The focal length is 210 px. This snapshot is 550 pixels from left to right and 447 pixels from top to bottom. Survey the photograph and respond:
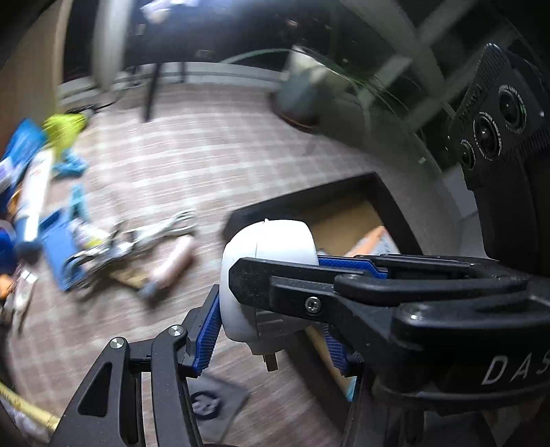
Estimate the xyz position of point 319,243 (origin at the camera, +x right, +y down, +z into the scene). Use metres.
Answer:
(0.065, 0.016, 0.284)

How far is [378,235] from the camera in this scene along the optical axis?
0.897ft

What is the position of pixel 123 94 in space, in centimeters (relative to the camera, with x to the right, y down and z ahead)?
(-26.3, -24.2, 24.4)

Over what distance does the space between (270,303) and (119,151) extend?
275 millimetres

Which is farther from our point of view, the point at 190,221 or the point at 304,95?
the point at 304,95

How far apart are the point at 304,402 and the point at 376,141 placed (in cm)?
70.9

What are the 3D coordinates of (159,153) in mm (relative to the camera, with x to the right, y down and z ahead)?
(-147, -101, 234)

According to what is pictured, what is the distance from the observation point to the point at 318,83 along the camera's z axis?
29.7cm

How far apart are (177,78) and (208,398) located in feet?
1.67

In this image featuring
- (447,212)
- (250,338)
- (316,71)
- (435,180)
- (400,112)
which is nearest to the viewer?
(250,338)

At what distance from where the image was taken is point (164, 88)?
0.29m

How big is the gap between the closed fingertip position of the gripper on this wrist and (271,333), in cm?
4.1

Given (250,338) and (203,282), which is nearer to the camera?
(250,338)

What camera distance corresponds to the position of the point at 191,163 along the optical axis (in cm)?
25.0

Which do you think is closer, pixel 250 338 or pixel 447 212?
pixel 250 338

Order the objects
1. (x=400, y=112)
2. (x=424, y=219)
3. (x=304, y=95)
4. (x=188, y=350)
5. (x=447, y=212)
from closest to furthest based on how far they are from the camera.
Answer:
(x=188, y=350) < (x=304, y=95) < (x=424, y=219) < (x=447, y=212) < (x=400, y=112)

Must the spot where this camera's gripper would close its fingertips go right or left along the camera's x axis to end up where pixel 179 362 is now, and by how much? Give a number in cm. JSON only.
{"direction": "left", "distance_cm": 3.4}

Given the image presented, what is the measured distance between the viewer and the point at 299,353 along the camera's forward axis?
205 mm

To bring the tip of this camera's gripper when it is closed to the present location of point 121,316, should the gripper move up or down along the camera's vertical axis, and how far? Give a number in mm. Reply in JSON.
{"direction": "down", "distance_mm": 44}

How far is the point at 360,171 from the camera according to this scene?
0.43 meters

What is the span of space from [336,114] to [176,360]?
647 millimetres

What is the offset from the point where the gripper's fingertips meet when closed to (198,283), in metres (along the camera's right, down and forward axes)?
(-0.073, 0.017, 0.066)

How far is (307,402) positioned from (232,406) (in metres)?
0.09

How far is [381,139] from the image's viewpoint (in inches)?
24.75

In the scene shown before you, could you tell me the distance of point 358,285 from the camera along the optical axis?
0.05 metres

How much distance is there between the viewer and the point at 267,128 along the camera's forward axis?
350mm

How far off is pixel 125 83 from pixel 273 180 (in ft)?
1.16
